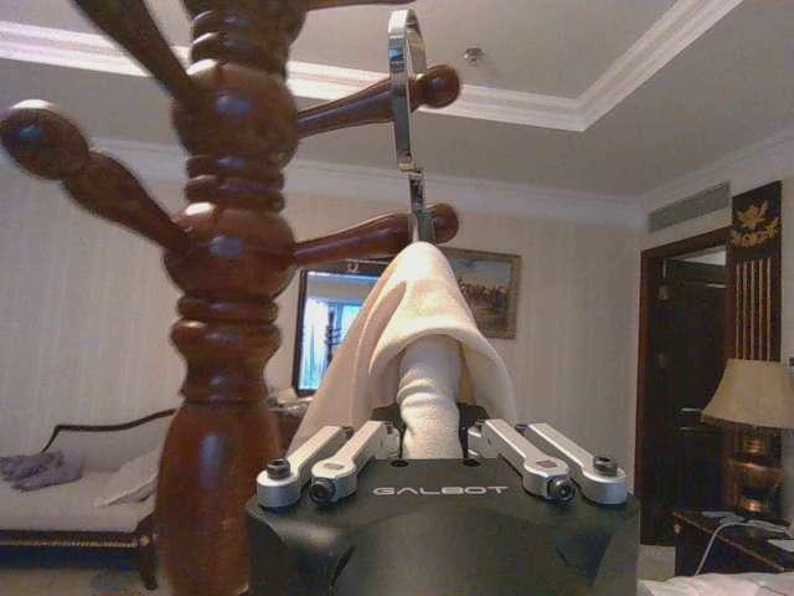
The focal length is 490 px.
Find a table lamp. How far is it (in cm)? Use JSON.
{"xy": [751, 404], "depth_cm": 223.5}
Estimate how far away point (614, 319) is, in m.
3.65
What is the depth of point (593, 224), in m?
3.69
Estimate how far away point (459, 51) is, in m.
2.21
